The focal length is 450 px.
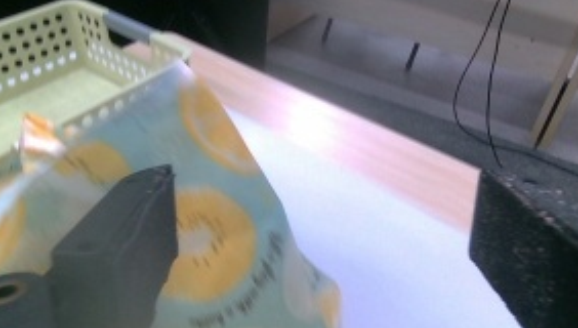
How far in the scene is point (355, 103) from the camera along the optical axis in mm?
1658

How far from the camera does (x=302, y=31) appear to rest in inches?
81.80

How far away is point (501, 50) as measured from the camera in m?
1.330

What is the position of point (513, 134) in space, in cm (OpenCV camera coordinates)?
(75.1, -9.9, 149.3)

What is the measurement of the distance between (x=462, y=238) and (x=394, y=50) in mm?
1724

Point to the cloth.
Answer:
[230, 228]

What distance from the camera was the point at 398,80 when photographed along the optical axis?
1.757 metres

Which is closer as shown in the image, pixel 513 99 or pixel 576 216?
pixel 576 216

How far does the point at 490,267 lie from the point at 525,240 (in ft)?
0.046

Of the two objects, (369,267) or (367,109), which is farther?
(367,109)

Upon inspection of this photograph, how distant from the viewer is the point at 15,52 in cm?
47.4

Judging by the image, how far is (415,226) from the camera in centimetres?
32.9

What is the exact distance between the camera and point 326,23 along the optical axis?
6.993ft

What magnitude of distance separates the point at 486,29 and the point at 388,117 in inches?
16.86

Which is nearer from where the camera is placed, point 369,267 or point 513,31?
point 369,267

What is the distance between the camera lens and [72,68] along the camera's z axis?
1.723ft

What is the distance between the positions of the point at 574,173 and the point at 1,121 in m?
1.469

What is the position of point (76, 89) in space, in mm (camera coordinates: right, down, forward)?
(-241, -85, 502)
